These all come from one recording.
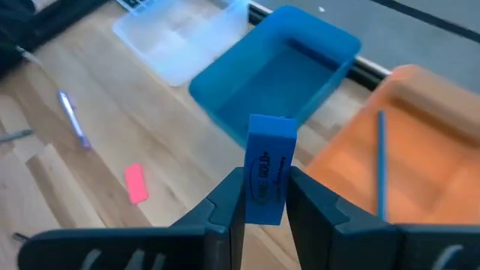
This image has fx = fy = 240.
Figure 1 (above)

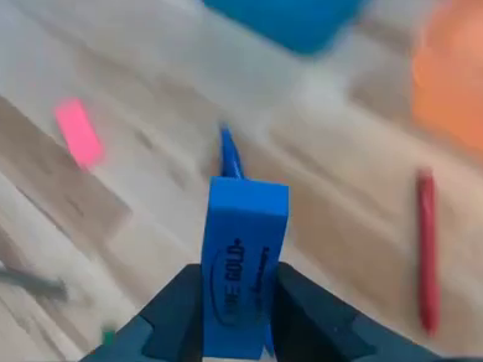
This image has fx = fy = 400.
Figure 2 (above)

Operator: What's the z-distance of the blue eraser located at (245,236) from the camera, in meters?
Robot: 0.091m.
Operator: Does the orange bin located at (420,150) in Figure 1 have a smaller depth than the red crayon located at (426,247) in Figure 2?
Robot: No.
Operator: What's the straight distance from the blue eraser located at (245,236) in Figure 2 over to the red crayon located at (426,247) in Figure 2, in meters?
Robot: 0.165m.
